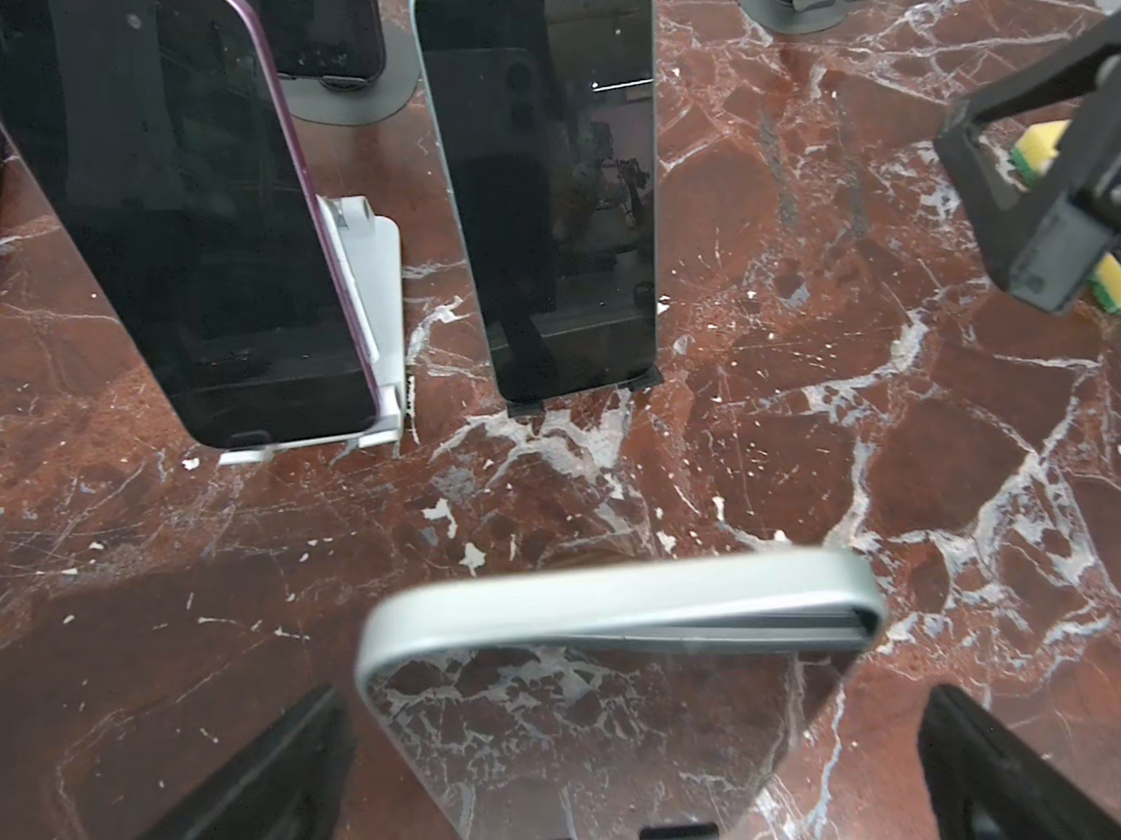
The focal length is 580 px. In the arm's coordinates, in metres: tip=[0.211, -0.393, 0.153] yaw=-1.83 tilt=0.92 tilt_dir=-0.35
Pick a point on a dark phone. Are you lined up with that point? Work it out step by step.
Dark phone: at (532, 30)
Where the gripper would land, going straight down: (631, 727)
Gap right in the picture ≈ -0.027 m
Gap up in the picture ≈ 0.168 m
Picture right, in the arm's axes = (cos(yaw), sin(yaw)) = (cos(-1.83), sin(-1.83)) = (-0.256, -0.967)
Picture up, in the arm's axes = (-sin(yaw), cos(yaw)) = (0.967, -0.256)
Move = gap right × picture right + gap up × picture up = -0.027 × (-0.256, -0.967) + 0.168 × (0.967, -0.256) = (0.169, -0.017) m
Goal = tip + move = (0.211, -0.393) + (0.169, -0.017) = (0.380, -0.410) m
Distance to move = √(0.169² + (-0.017)²) = 0.170 m
Lined up (within 0.02 m)? 0.170 ≥ 0.02, so no
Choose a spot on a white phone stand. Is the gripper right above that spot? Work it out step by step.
White phone stand: at (361, 233)
Where the gripper would land, going straight down: (631, 727)
Gap right in the picture ≈ -0.117 m
Gap up in the picture ≈ 0.197 m
Picture right, in the arm's axes = (cos(yaw), sin(yaw)) = (cos(-1.83), sin(-1.83)) = (-0.256, -0.967)
Picture up, in the arm's axes = (-sin(yaw), cos(yaw)) = (0.967, -0.256)
Move = gap right × picture right + gap up × picture up = -0.117 × (-0.256, -0.967) + 0.197 × (0.967, -0.256) = (0.220, 0.063) m
Goal = tip + move = (0.211, -0.393) + (0.220, 0.063) = (0.431, -0.330) m
Distance to move = √(0.220² + 0.063²) = 0.229 m
Lined up (within 0.02 m)? 0.229 ≥ 0.02, so no
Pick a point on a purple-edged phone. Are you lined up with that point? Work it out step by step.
Purple-edged phone: at (121, 73)
Where the gripper would land, going straight down: (631, 727)
Gap right in the picture ≈ -0.135 m
Gap up in the picture ≈ 0.146 m
Picture right, in the arm's axes = (cos(yaw), sin(yaw)) = (cos(-1.83), sin(-1.83)) = (-0.256, -0.967)
Picture up, in the arm's axes = (-sin(yaw), cos(yaw)) = (0.967, -0.256)
Move = gap right × picture right + gap up × picture up = -0.135 × (-0.256, -0.967) + 0.146 × (0.967, -0.256) = (0.176, 0.093) m
Goal = tip + move = (0.211, -0.393) + (0.176, 0.093) = (0.387, -0.300) m
Distance to move = √(0.176² + 0.093²) = 0.199 m
Lined up (within 0.02 m)? 0.199 ≥ 0.02, so no
